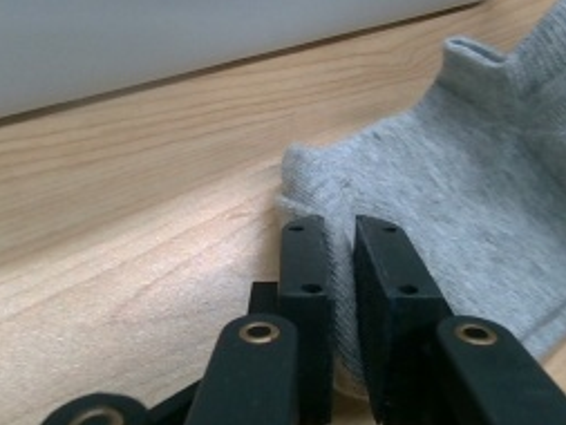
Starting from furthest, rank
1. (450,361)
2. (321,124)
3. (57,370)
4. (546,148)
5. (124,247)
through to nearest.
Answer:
(321,124)
(546,148)
(124,247)
(57,370)
(450,361)

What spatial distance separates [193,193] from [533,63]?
0.098m

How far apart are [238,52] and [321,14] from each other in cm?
3.5

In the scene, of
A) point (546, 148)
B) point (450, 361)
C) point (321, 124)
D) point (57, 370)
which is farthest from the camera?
point (321, 124)

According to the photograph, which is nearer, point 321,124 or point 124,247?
point 124,247

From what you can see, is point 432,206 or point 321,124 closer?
point 432,206

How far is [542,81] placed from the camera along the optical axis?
0.130 m

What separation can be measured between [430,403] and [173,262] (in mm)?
71

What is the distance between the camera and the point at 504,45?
232 mm

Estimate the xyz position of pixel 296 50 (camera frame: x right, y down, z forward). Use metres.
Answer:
(0.005, -0.062, 0.188)

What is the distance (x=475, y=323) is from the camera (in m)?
0.069

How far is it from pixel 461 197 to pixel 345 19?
8.8 cm

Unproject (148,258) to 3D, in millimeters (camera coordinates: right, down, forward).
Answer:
(-33, 11, 120)

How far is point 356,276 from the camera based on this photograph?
0.095m

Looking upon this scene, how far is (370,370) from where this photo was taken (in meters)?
0.083

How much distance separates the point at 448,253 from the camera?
4.83 inches

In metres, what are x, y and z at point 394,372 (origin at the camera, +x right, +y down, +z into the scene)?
(0.018, 0.025, 0.075)

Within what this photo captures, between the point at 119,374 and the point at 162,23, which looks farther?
the point at 162,23

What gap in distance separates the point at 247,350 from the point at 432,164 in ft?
0.347

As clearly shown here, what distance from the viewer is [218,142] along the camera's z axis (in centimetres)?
14.9

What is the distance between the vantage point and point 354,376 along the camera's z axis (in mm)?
87

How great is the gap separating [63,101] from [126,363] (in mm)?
78

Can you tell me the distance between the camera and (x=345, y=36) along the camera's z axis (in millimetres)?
202
